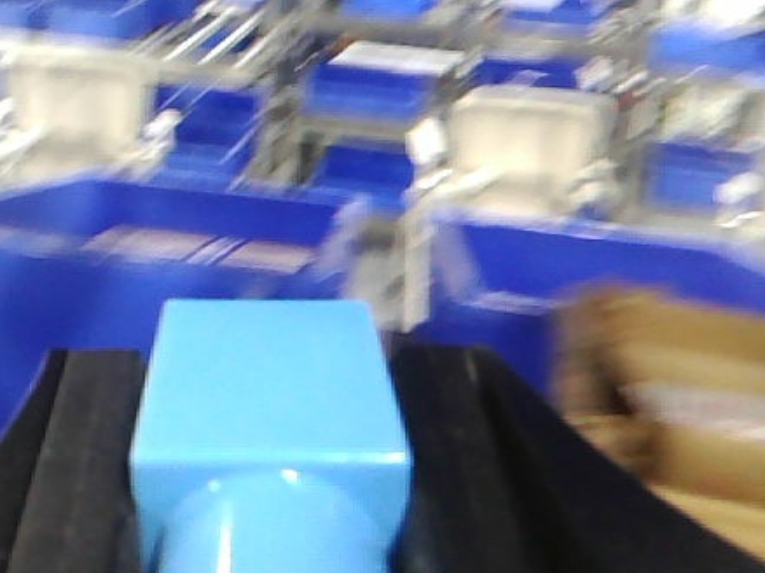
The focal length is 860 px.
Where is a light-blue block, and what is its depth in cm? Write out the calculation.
Position in the image: (273, 456)
Edge pixels: (131, 462), (409, 462)
Span in the image = 409 − 131 = 278 px
Physical span ≈ 2.8 cm
Depth = focal length × physical span ÷ span in the image = 860 × 2.8 ÷ 278 = 8.7 cm
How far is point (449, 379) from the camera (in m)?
0.104
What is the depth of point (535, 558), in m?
0.078
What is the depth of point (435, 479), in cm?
8.7
